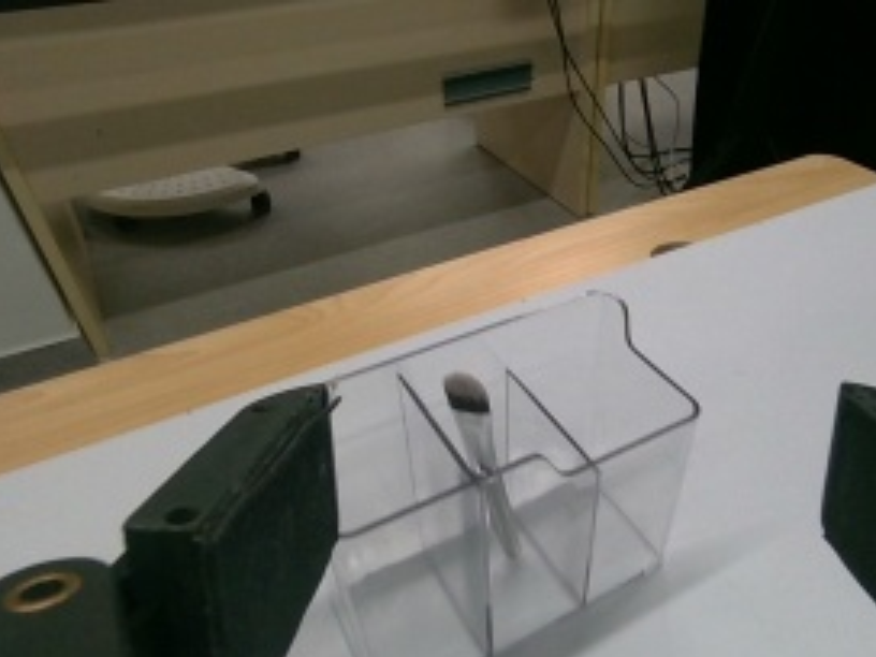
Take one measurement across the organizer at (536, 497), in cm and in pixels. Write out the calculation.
Physical size ≈ 11.2 cm
Opposite edges: (456, 338), (556, 620)
Size in the image = √((556 - 456)² + (620 - 338)²) = 299 px
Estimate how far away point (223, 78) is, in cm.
121.5
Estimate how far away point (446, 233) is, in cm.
173.4
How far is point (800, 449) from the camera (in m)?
0.336
